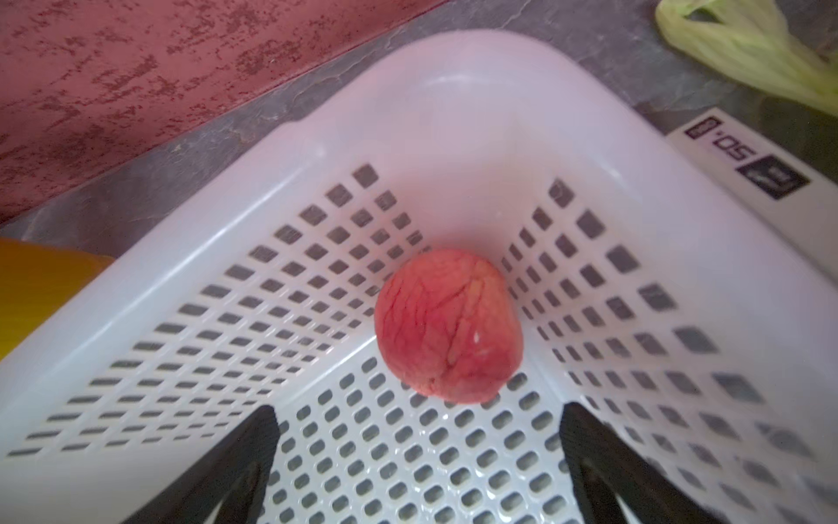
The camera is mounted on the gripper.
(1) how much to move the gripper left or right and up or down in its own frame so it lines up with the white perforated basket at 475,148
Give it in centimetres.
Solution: right by 1.8 / up by 7.6
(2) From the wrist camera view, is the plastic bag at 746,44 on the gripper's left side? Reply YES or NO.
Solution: NO.
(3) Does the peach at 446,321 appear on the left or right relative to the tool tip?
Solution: right
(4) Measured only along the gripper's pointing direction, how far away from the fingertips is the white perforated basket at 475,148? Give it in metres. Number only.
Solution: 0.029
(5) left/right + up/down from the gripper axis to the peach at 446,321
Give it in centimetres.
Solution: right by 1.1 / up by 2.4
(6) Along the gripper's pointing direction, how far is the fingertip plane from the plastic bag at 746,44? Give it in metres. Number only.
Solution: 0.098
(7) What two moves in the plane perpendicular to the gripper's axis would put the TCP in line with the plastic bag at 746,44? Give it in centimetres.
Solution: right by 15.0 / up by 10.9
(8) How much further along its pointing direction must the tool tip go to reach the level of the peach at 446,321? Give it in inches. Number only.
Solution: 0.8
